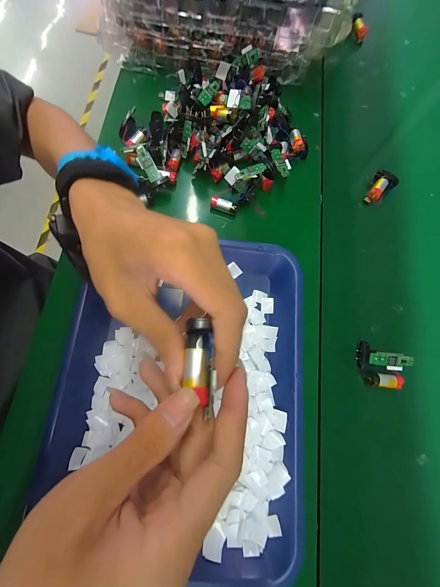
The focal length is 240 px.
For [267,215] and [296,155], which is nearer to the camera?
[296,155]

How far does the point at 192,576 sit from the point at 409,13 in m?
1.066

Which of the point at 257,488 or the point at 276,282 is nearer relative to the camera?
the point at 257,488

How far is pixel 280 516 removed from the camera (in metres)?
0.239

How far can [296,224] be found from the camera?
1.688 ft

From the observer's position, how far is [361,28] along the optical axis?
473 mm

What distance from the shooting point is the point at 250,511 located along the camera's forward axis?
0.796ft

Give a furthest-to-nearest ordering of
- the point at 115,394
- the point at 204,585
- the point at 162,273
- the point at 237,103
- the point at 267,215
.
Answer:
the point at 267,215 → the point at 237,103 → the point at 204,585 → the point at 115,394 → the point at 162,273

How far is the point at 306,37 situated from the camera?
35.4cm

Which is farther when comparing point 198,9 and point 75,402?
point 198,9

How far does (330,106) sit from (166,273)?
2.296 feet

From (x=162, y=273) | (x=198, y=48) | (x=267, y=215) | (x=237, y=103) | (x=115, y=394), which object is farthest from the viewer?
(x=267, y=215)

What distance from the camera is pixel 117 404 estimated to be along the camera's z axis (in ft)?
0.497

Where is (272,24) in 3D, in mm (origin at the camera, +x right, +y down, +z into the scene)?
(70, -367, 345)

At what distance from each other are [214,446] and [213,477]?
0.012m

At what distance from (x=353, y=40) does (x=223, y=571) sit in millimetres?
827

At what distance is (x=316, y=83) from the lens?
0.485 m

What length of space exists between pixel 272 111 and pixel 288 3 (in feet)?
0.376

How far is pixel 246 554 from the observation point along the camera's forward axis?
0.754ft

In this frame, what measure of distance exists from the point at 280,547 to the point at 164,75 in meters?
0.641

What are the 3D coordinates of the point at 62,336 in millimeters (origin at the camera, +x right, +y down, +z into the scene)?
(-186, 51, 279)

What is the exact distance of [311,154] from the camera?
1.347 feet

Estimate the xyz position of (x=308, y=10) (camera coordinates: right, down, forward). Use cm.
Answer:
(11.3, -36.5, 32.9)
